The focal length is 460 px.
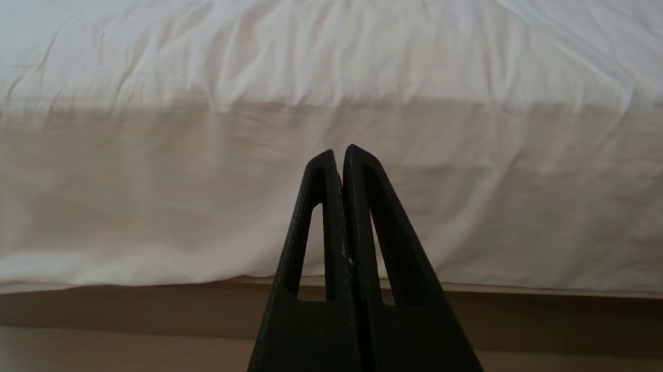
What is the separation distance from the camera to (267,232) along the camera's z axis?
1.465ft

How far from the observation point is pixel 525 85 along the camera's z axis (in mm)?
386

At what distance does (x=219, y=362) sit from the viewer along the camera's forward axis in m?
0.761

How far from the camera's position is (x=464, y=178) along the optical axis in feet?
1.364

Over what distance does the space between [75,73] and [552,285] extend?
52.5 cm

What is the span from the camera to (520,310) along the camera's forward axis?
0.802 meters

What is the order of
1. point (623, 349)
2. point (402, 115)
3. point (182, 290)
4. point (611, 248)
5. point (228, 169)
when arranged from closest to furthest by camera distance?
1. point (402, 115)
2. point (228, 169)
3. point (611, 248)
4. point (182, 290)
5. point (623, 349)

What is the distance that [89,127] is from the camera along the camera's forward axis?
390mm

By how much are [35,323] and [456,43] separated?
2.755 feet

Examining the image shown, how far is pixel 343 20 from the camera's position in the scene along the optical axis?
1.349 ft

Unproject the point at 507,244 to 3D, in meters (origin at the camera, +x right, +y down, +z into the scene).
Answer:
(0.176, 0.059, 0.469)

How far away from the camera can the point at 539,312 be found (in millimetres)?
800

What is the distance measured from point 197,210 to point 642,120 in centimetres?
40.1

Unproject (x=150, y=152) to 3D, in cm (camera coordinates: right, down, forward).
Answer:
(-16.7, -3.1, 40.6)

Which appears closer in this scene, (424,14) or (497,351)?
(424,14)

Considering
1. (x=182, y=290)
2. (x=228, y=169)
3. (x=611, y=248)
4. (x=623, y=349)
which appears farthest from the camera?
(x=623, y=349)

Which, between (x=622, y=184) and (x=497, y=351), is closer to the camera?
(x=622, y=184)

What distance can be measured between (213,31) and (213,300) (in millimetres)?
430

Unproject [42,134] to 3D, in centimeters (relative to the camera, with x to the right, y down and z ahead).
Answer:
(-26.5, -4.8, 39.4)

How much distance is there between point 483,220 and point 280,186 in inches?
7.76

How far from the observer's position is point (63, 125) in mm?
389

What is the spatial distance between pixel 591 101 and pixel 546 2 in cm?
12.8

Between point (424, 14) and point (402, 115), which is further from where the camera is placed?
point (424, 14)
